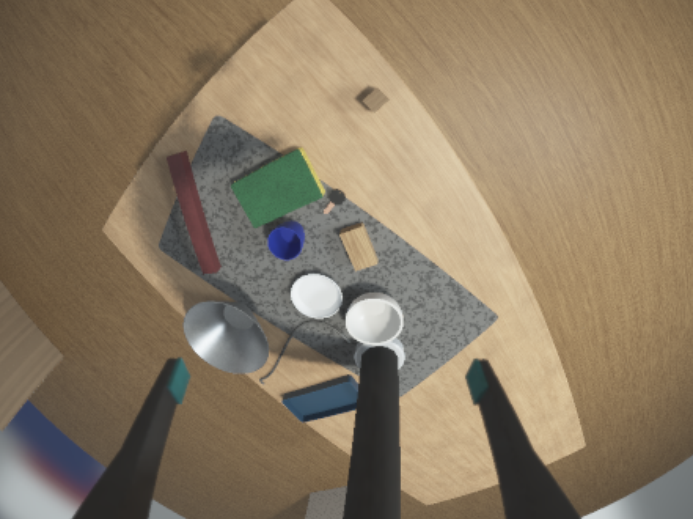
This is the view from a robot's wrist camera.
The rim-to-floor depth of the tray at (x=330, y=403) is 1.9 centimetres.
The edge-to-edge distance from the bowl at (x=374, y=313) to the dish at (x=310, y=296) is 1.6 centimetres.
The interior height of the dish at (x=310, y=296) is 1.1 centimetres.
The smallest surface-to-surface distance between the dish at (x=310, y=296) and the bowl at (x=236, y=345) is 6.5 centimetres.
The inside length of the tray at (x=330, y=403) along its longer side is 16.7 centimetres.
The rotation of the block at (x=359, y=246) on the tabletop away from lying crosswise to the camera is 68°.
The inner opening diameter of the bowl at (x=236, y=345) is 15.6 centimetres.
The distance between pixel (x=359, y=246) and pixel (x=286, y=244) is 11.1 centimetres.
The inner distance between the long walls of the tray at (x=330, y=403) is 8.2 centimetres.
